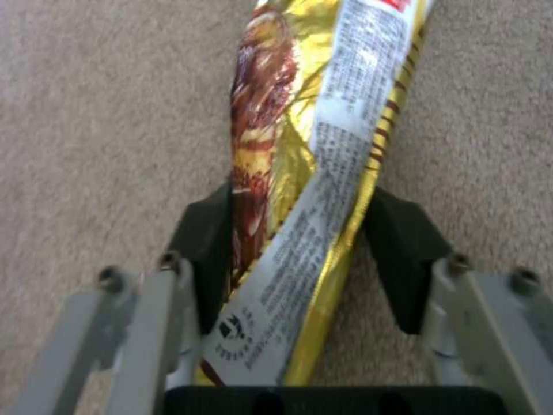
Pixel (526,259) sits 11.6 cm from the camera.
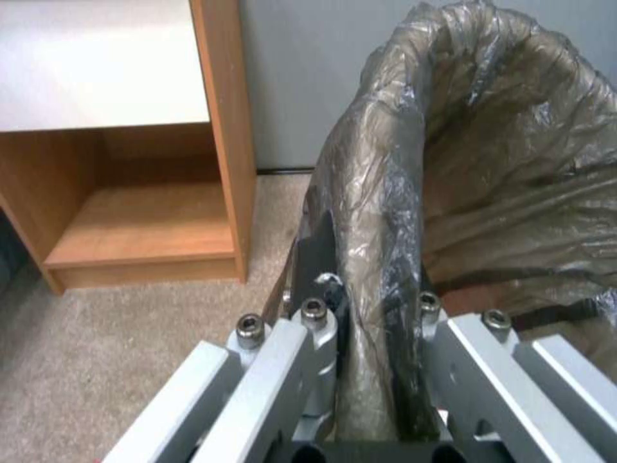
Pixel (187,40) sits 41.2 cm from the camera.
